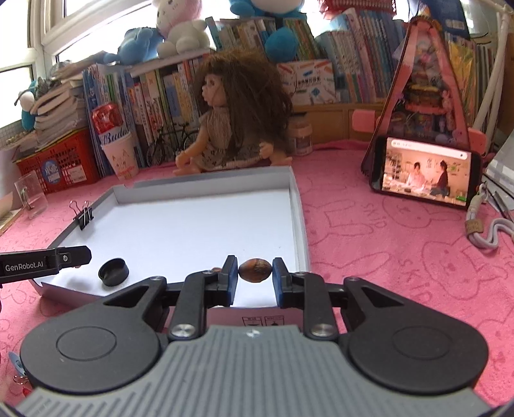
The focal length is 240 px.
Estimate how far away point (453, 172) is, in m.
0.23
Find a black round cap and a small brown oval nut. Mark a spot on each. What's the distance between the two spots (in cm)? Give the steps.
Black round cap: at (113, 272), depth: about 20.9 cm
Small brown oval nut: at (254, 270), depth: about 14.0 cm
Offset in the image plane: about 14.8 cm
Depth offset = 20.9 - 14.0 = 6.9 cm
Total distance = sqrt(offset in the image plane^2 + depth offset^2) = sqrt(14.8^2 + 6.9^2) = 16.3 cm
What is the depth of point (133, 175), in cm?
50.9
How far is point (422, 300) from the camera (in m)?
0.15
